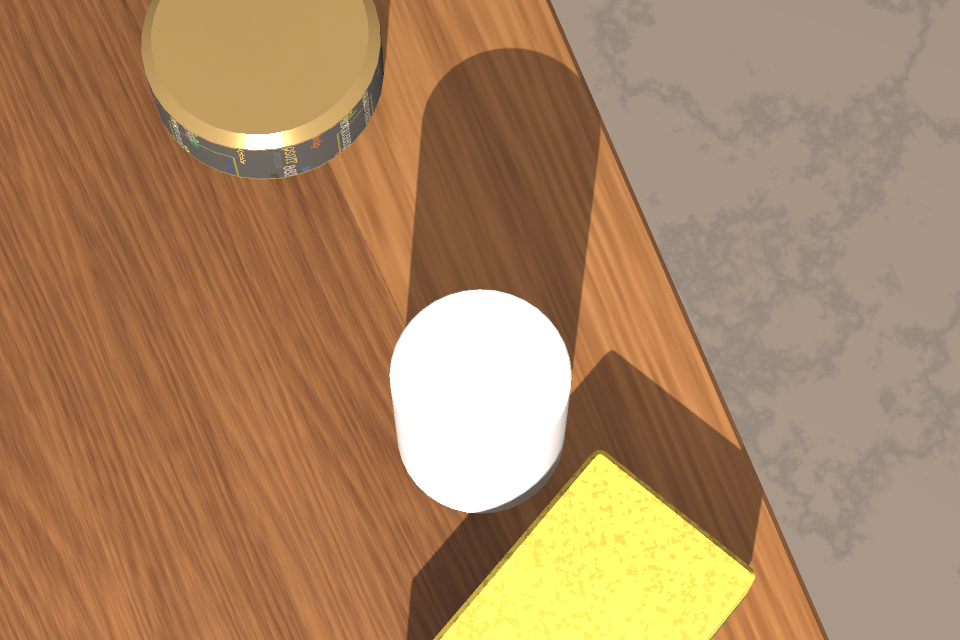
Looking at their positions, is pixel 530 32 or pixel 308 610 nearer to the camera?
pixel 308 610

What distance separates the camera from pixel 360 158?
817mm

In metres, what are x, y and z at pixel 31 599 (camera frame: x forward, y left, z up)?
(0.764, 0.152, -0.095)

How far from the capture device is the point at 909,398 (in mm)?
1609

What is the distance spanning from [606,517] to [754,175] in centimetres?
95.1

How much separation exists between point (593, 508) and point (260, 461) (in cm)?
12.0

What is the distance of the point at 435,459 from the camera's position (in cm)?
72.2

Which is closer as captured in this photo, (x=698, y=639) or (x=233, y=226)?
(x=698, y=639)

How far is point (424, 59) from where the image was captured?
830 mm

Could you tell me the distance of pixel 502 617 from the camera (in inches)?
28.85

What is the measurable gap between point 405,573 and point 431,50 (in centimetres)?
19.7

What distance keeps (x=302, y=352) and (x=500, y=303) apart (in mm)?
97

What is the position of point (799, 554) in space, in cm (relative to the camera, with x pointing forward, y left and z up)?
(157.2, -22.3, -16.4)

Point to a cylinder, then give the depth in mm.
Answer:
(480,399), 717 mm

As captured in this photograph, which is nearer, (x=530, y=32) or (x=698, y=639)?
(x=698, y=639)

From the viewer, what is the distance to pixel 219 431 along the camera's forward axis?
2.570ft

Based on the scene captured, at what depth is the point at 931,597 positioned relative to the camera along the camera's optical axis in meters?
1.562

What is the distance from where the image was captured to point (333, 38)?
31.26 inches
